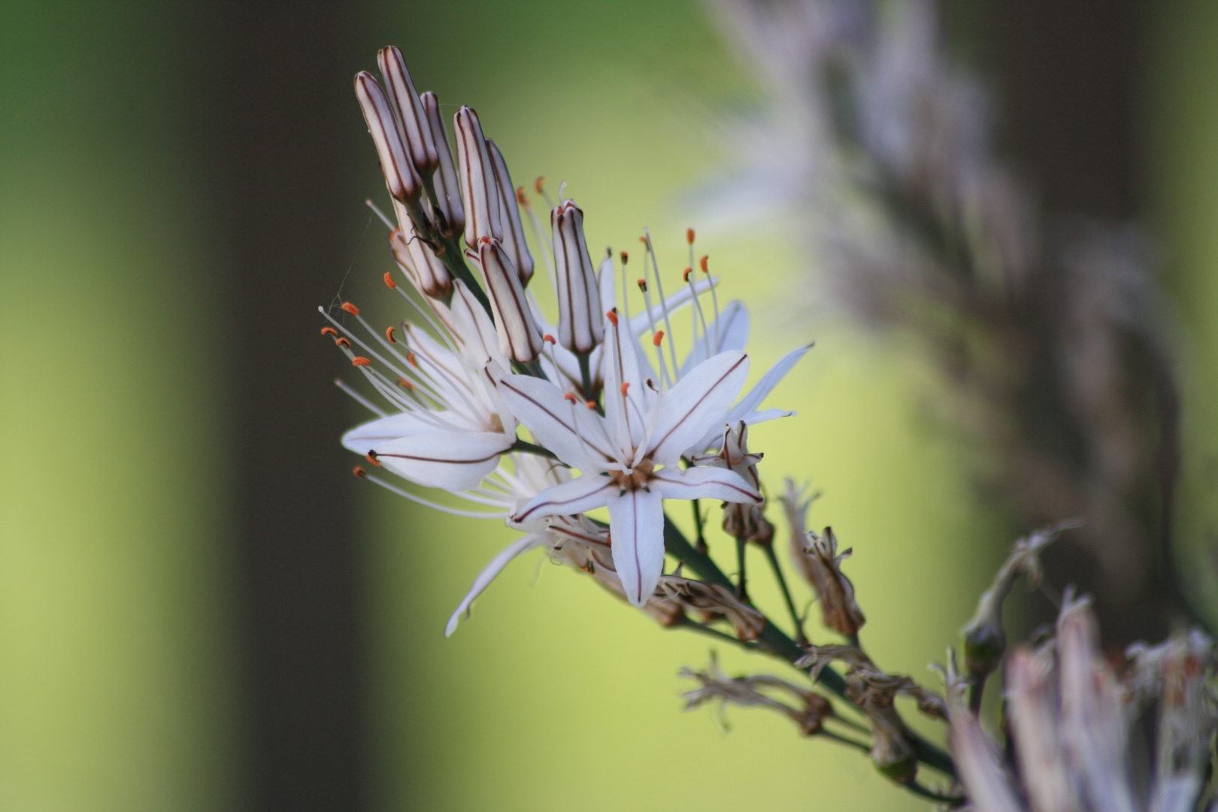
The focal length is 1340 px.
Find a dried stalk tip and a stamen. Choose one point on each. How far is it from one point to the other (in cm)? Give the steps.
Dried stalk tip: pixel (994, 597), depth ≈ 14.9 cm
Stamen: pixel (662, 298), depth ≈ 15.6 cm
Difference across the image ≈ 5.0 cm
Depth difference = 15.6 - 14.9 = 0.7 cm
Distance = sqrt(difference across the image^2 + depth difference^2) = sqrt(5.0^2 + 0.7^2) = 5.0 cm
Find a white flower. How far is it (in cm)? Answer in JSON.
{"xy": [632, 449], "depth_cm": 14.3}
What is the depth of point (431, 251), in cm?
14.1
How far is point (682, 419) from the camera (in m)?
0.14
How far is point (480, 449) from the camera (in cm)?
14.0
